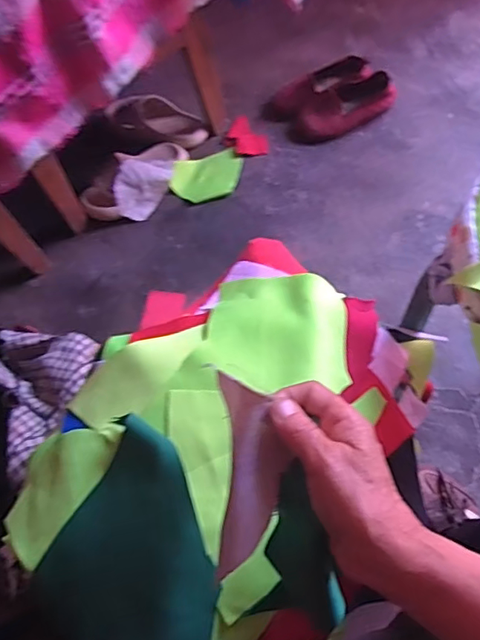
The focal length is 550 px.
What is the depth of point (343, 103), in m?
1.001
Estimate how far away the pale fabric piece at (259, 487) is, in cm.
34.2
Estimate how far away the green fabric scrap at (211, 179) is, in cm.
99.6
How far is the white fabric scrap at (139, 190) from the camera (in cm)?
96.7
